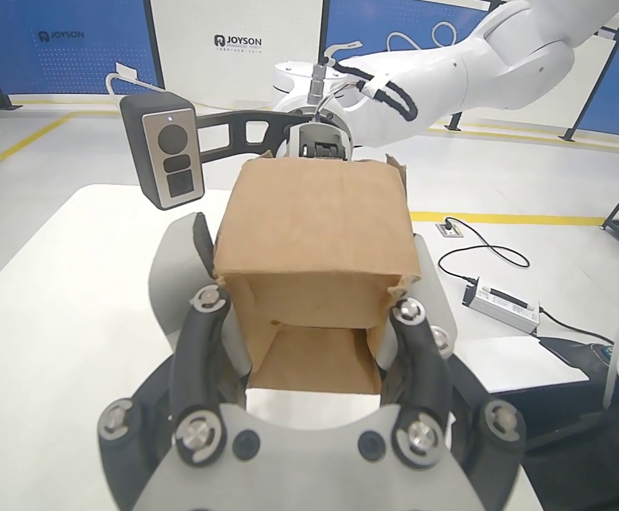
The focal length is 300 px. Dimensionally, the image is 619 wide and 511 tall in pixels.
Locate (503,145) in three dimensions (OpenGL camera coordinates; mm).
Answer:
(1908, 1069, -2736)

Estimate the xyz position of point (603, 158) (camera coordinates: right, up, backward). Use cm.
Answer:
(296.7, 96.8, -269.0)

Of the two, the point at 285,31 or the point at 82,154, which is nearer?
the point at 82,154

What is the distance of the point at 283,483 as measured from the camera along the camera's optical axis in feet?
0.18

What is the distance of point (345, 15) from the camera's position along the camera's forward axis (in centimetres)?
226.5

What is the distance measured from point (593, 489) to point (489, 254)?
1187mm

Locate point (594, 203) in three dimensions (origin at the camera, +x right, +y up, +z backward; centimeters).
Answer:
(207.8, 37.1, -198.6)

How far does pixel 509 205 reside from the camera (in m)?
1.89

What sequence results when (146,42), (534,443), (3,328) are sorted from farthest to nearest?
(146,42), (534,443), (3,328)

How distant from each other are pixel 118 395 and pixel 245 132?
273 mm

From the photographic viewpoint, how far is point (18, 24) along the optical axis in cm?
208.5

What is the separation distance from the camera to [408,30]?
2.36 m

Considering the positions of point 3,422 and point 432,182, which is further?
point 432,182

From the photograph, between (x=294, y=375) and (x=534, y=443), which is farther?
(x=534, y=443)

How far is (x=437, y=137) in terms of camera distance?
9.010 feet

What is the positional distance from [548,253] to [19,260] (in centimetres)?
205.0

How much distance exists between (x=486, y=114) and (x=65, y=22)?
13.641 feet

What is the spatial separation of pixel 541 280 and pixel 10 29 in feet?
13.75

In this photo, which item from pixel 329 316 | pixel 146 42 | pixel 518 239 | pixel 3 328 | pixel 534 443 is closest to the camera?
pixel 329 316

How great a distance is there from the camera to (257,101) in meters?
2.71

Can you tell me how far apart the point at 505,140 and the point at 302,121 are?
136.48 inches

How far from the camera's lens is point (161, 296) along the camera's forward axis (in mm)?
95

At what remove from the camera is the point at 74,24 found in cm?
214.4
